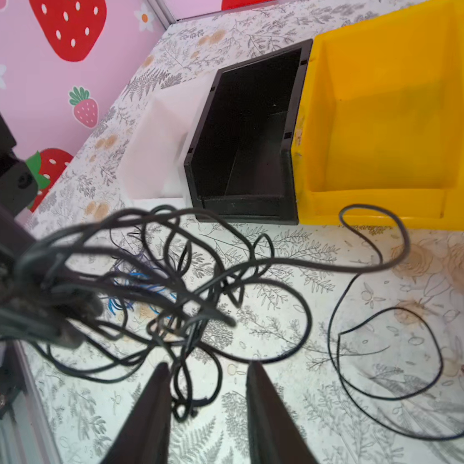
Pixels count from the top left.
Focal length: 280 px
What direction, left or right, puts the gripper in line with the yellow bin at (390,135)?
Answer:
For the yellow bin at (390,135), it's right.
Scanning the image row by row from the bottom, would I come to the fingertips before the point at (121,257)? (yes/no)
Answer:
Yes.
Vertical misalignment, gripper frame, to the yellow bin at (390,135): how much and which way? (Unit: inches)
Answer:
Around 1.2 inches up, I think.
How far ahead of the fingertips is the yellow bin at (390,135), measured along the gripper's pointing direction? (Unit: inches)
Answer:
Roughly 8.9 inches.
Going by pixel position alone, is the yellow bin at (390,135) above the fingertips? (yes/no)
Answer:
Yes.
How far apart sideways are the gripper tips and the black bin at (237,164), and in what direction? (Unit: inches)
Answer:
Best guess: 1.6 inches to the right.
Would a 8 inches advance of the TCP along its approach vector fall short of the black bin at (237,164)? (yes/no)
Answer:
yes
